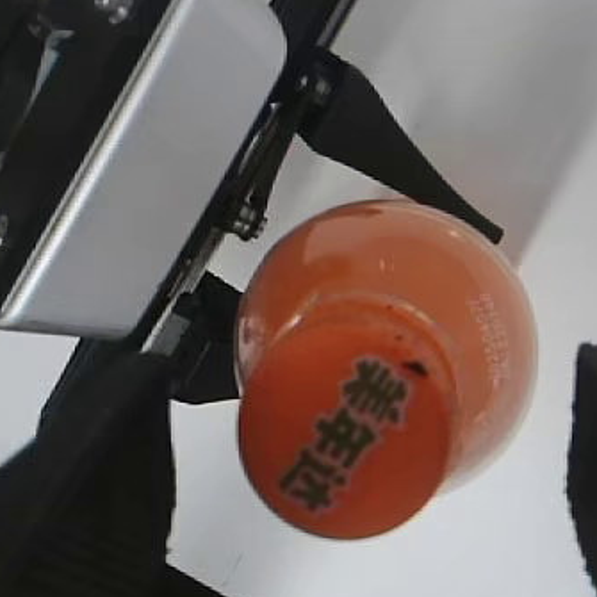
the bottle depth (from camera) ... 5 inches
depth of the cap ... 5 inches
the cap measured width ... 1 inch
